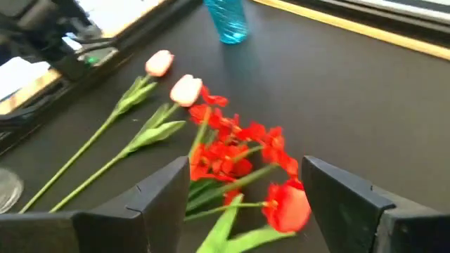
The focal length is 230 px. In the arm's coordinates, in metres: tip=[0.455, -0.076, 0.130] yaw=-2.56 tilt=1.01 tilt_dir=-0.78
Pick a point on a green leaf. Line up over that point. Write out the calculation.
Green leaf: at (249, 239)
Where the gripper would land: (282, 216)
Offset right in the picture ≈ -0.035 m
Offset up in the picture ≈ -0.013 m
Picture right, in the arm's axes = (cos(yaw), sin(yaw)) = (cos(-2.56), sin(-2.56)) = (-0.836, -0.549)
Picture up, in the arm's axes = (-sin(yaw), cos(yaw)) = (0.549, -0.836)
Move = offset right × picture right + offset up × picture up = -0.035 × (-0.836, -0.549) + (-0.013) × (0.549, -0.836) = (0.022, 0.030) m
New position = tip + move = (0.455, -0.076) + (0.022, 0.030) = (0.477, -0.046) m
Distance to move = √(0.022² + 0.030²) = 0.037 m
Lined up already (within 0.02 m)? 0.037 ≥ 0.02, so no
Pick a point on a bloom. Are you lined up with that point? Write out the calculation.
Bloom: at (286, 210)
Where the gripper would land: (282, 216)
Offset right in the picture ≈ 0.004 m
Offset up in the picture ≈ 0.004 m
Picture right, in the arm's axes = (cos(yaw), sin(yaw)) = (cos(-2.56), sin(-2.56)) = (-0.836, -0.549)
Picture up, in the arm's axes = (-sin(yaw), cos(yaw)) = (0.549, -0.836)
Move = offset right × picture right + offset up × picture up = 0.004 × (-0.836, -0.549) + 0.004 × (0.549, -0.836) = (-0.001, -0.006) m
New position = tip + move = (0.455, -0.076) + (-0.001, -0.006) = (0.454, -0.082) m
Distance to move = √((-0.001)² + (-0.006)²) = 0.006 m
Lined up (within 0.02 m)? 0.006 < 0.02, so yes
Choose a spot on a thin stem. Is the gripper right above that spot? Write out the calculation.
Thin stem: at (114, 115)
Where the gripper would land: (282, 216)
Offset right in the picture ≈ -0.242 m
Offset up in the picture ≈ 0.176 m
Picture right, in the arm's axes = (cos(yaw), sin(yaw)) = (cos(-2.56), sin(-2.56)) = (-0.836, -0.549)
Picture up, in the arm's axes = (-sin(yaw), cos(yaw)) = (0.549, -0.836)
Move = offset right × picture right + offset up × picture up = -0.242 × (-0.836, -0.549) + 0.176 × (0.549, -0.836) = (0.299, -0.014) m
New position = tip + move = (0.455, -0.076) + (0.299, -0.014) = (0.754, -0.090) m
Distance to move = √(0.299² + (-0.014)²) = 0.299 m
Lined up (within 0.02 m)? 0.299 ≥ 0.02, so no
